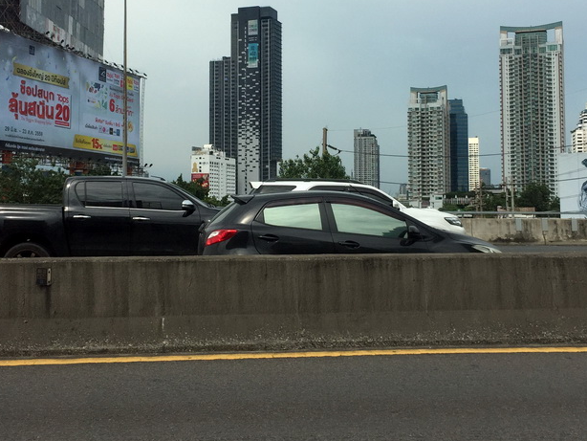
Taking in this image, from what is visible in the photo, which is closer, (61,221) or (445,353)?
(445,353)

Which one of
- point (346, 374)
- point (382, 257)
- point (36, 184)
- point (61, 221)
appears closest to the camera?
point (346, 374)

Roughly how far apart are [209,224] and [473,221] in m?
18.5

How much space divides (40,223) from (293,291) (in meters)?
5.36

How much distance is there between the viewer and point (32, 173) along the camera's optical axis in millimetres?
42118

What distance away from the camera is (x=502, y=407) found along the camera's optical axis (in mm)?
5489

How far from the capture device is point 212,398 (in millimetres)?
5748

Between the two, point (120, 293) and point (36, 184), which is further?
point (36, 184)

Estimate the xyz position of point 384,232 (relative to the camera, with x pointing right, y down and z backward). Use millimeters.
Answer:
(1077, 142, -8857)

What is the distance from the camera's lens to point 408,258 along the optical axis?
768cm

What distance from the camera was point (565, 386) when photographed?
19.8 feet

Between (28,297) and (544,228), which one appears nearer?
(28,297)

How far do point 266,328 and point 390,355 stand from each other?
1.24 m

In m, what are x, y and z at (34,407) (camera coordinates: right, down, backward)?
(-1.87, 1.34, -5.52)

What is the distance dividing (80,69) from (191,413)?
62.0 metres

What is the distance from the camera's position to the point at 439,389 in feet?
19.6

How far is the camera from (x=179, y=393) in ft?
19.3

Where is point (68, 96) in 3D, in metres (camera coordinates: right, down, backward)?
(-18.66, -10.29, -61.28)

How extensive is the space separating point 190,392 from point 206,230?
330cm

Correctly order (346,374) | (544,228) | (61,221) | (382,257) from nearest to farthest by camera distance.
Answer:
(346,374)
(382,257)
(61,221)
(544,228)

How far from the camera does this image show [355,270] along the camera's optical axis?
24.9 feet

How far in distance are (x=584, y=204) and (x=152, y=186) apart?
55.8 m

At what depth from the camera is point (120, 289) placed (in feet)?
24.1
